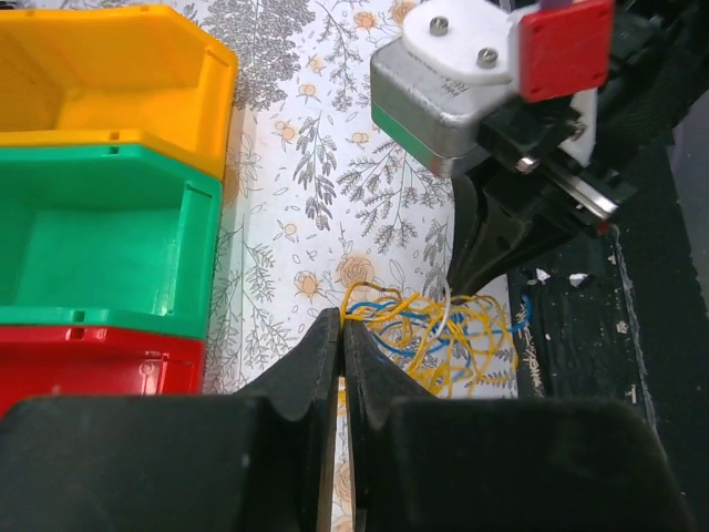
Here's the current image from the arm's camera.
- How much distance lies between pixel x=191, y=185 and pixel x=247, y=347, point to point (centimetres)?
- Roughly 12.4 centimetres in a straight line.
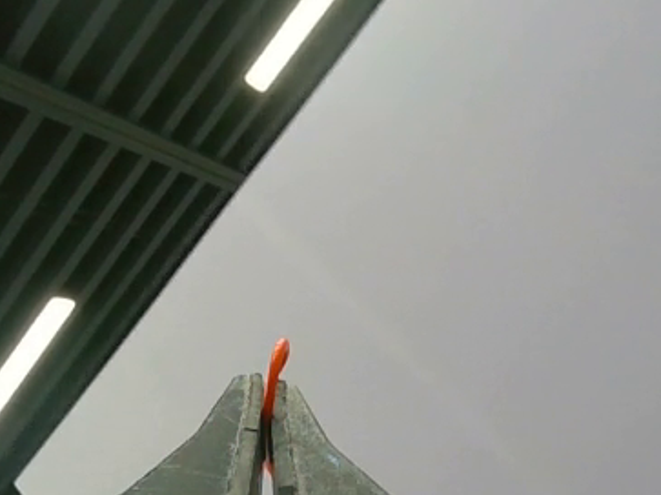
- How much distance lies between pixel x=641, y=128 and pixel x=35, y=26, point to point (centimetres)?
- Roughly 150.1 centimetres in a straight line.
